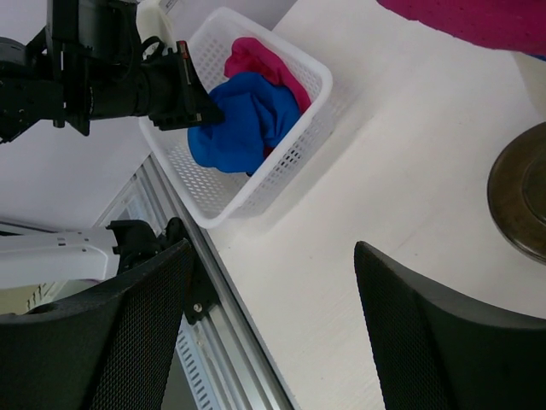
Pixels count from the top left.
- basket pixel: (281, 184)
